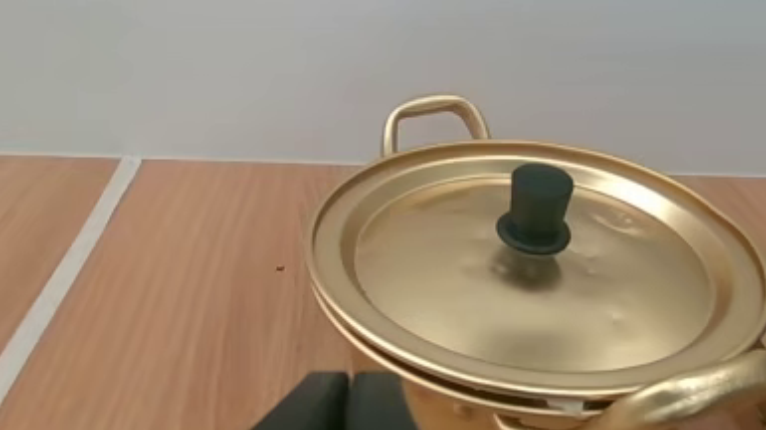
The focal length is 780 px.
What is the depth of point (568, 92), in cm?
48.2
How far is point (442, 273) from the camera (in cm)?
27.5
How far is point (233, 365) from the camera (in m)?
0.336
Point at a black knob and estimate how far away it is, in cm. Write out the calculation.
Location: (536, 208)
Endpoints: (531, 255), (538, 164)
Span in pixels = √((538 - 531)² + (255 - 164)²) = 91 px
Actual span ≈ 3.4 cm
Depth = focal length × actual span / span in pixels = 780 × 3.4 / 91 = 29.1 cm
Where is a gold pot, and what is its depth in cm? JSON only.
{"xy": [542, 335], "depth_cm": 24.7}
